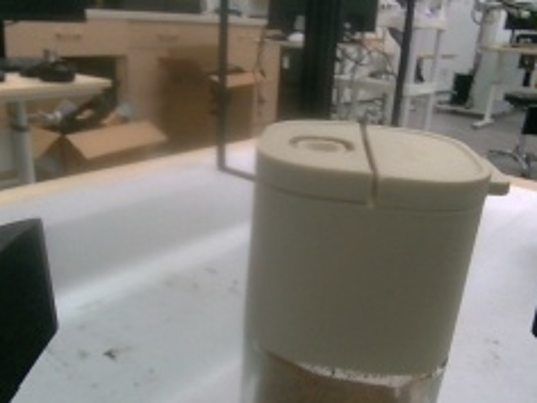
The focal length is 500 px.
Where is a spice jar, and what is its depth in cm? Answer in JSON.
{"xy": [353, 310], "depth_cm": 12.2}
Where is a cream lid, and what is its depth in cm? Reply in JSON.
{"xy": [372, 160], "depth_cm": 12.0}
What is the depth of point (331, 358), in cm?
12.8
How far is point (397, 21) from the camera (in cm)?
250.0
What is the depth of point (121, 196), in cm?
45.4
